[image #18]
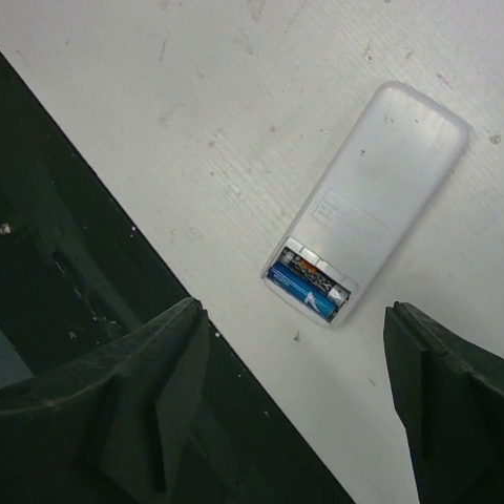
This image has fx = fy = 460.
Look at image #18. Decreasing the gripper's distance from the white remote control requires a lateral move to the right.
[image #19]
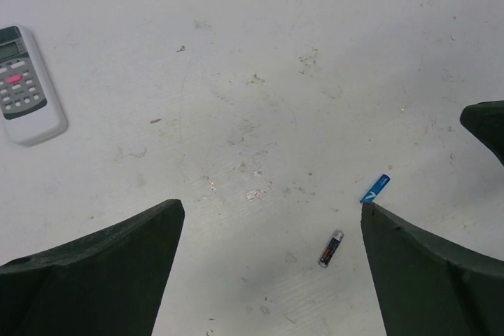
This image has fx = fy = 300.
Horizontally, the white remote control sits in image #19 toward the left.
